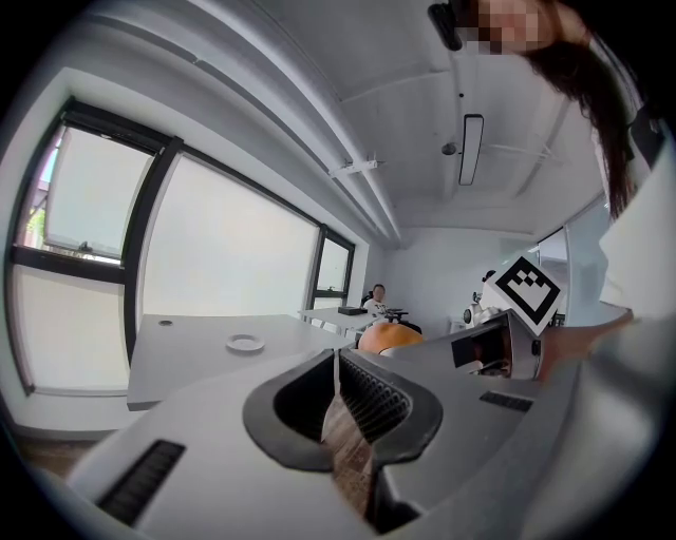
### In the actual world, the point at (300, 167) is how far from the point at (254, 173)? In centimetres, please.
38.6 centimetres

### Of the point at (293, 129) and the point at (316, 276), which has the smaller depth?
the point at (293, 129)

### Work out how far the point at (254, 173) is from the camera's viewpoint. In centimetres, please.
102.1 centimetres

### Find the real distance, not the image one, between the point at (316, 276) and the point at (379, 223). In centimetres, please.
113.4 centimetres

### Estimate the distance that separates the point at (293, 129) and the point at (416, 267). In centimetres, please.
301.8 centimetres

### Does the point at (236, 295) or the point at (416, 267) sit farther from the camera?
the point at (416, 267)

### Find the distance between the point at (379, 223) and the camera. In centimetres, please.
211.2 centimetres

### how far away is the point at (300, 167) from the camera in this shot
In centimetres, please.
118.6 centimetres

